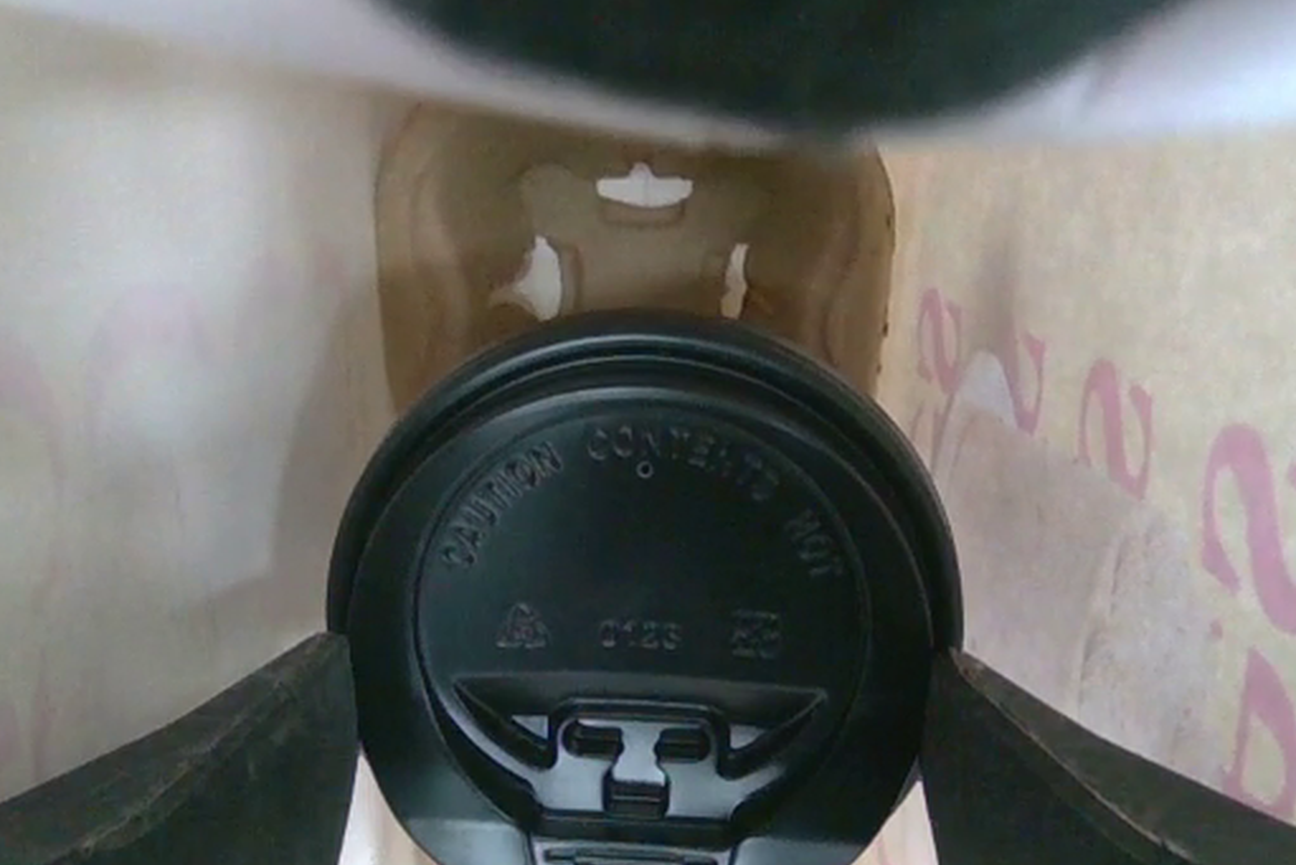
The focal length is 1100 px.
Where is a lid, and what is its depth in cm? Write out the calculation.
Pixel: (648, 566)
Edges: (342, 524), (918, 719)
Size in pixels = √((918 - 342)² + (719 - 524)²) = 608 px
Real size ≈ 7.8 cm
Depth = focal length · real size / size in pixels = 1100 · 7.8 / 608 = 14.1 cm
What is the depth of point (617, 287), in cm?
23.4
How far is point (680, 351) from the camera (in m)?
0.13
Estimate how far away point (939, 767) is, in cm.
13.4
